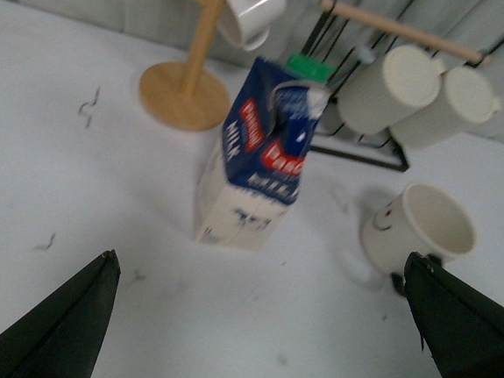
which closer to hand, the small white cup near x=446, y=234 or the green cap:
The green cap
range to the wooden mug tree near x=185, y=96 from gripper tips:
39 centimetres
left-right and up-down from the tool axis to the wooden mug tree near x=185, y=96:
6 centimetres to the left / 7 centimetres down
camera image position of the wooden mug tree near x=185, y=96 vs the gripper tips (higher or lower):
Higher
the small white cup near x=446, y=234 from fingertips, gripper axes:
25 centimetres to the right / 19 centimetres down / 24 centimetres forward
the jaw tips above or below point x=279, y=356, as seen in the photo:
Above
